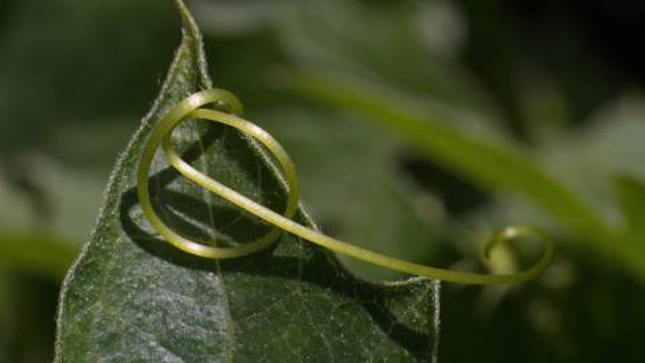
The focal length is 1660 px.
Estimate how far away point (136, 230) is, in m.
0.193
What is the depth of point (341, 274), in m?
0.197
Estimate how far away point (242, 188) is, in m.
0.194
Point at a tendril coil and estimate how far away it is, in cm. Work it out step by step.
Position in the image: (290, 206)
Opposite edges: (145, 149), (528, 278)
Size in the image = sqrt((528 - 145)^2 + (278 - 149)^2) = 404 px
Physical size ≈ 4.7 cm
Depth = focal length * physical size / size in the image = 1660 * 4.7 / 404 = 19.3 cm
